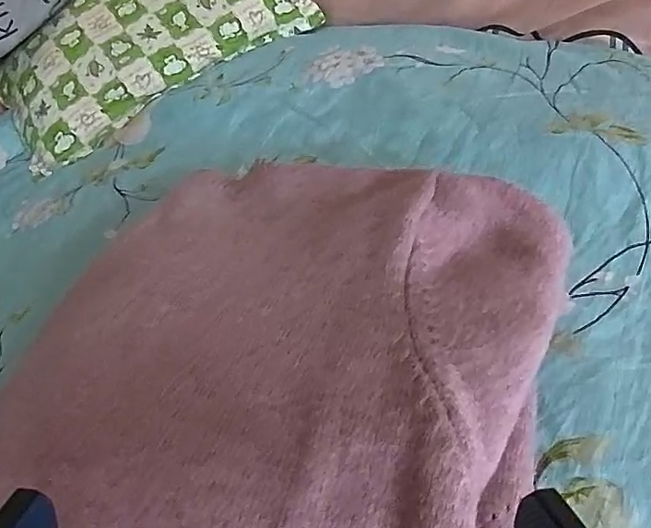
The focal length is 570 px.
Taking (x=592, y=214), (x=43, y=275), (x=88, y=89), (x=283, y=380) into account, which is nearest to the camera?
(x=283, y=380)

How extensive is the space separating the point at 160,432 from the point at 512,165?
28.3 centimetres

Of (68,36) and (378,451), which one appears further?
(68,36)

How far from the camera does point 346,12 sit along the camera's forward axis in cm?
59.3

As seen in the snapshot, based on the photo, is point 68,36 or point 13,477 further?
point 68,36

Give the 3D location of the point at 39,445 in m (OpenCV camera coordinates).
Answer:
(-0.100, 0.062, 0.174)

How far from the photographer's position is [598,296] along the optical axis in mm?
277

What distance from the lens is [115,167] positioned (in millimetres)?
502

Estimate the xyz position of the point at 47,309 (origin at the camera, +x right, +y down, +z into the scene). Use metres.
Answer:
(-0.182, 0.026, 0.341)

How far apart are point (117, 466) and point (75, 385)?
44mm

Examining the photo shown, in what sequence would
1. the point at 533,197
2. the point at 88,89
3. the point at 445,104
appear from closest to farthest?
the point at 533,197, the point at 445,104, the point at 88,89

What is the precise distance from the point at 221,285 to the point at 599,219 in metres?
0.224

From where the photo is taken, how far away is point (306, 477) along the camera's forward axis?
159mm

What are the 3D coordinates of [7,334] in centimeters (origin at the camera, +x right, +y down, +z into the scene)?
(-20.4, 4.2, 32.4)

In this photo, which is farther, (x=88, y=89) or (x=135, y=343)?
(x=88, y=89)

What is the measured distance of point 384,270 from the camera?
0.769 ft

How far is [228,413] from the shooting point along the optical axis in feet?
0.589

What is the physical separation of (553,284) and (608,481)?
0.274ft

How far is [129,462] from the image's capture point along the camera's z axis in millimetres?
167

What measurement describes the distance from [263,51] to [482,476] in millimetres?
522

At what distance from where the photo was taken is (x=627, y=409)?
0.732 feet

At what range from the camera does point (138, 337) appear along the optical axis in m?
0.215

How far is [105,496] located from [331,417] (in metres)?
0.077
